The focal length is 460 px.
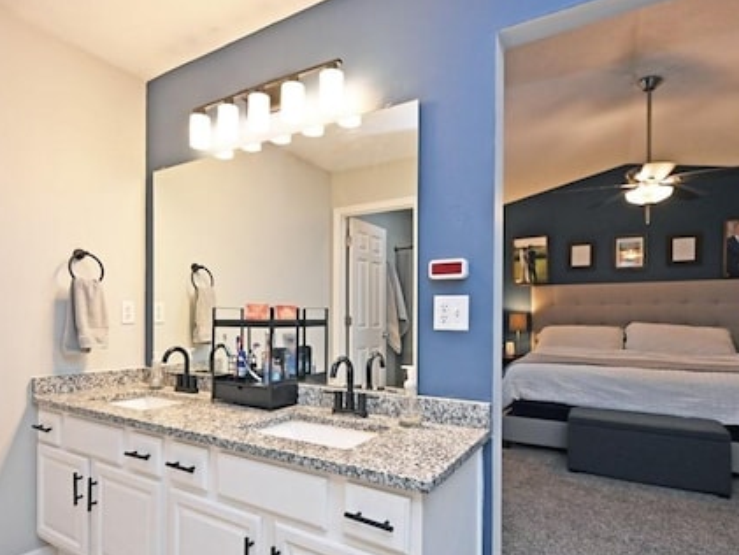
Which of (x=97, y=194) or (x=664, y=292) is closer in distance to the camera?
(x=97, y=194)

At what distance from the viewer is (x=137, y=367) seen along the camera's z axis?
2397 millimetres

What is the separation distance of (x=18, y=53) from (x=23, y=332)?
1.25m

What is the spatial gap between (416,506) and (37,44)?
2.52m

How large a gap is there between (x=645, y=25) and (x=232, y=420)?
8.84 feet

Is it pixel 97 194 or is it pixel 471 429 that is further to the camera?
pixel 97 194

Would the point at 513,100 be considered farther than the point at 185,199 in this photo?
Yes

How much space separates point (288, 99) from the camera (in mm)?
1995

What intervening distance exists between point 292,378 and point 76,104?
1723 millimetres

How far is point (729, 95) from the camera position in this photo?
3.45 metres

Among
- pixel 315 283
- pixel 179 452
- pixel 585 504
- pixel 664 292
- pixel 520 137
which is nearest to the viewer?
pixel 179 452

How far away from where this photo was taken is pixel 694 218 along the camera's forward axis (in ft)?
18.3

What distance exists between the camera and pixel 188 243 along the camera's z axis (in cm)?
240

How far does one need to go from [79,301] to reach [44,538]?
109 centimetres

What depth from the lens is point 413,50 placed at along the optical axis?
1.78 meters

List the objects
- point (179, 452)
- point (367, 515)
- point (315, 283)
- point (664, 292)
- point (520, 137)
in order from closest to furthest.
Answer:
1. point (367, 515)
2. point (179, 452)
3. point (315, 283)
4. point (520, 137)
5. point (664, 292)

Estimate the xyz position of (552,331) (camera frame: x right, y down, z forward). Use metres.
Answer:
(2.19, 0.68, 5.76)

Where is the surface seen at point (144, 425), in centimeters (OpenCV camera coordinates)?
(-82, 54, 157)

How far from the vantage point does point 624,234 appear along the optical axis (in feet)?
19.4

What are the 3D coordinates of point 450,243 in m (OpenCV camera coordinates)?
(0.27, -0.11, 1.65)

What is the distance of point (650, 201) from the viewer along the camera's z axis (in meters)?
4.14

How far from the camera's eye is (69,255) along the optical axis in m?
2.13

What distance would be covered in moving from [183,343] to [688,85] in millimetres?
3623
